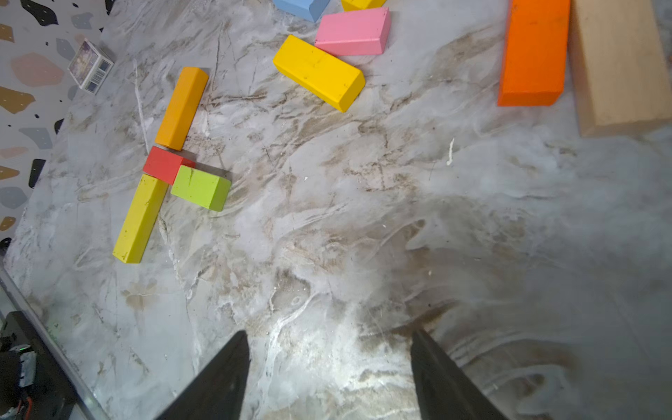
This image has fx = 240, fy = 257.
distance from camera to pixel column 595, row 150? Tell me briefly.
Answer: Roughly 13.1 cm from the viewpoint.
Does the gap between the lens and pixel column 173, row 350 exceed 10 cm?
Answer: yes
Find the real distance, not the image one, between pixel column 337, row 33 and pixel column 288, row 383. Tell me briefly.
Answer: About 25.9 cm apart.
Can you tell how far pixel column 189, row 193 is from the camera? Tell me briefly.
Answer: Somewhere near 22.9 cm.
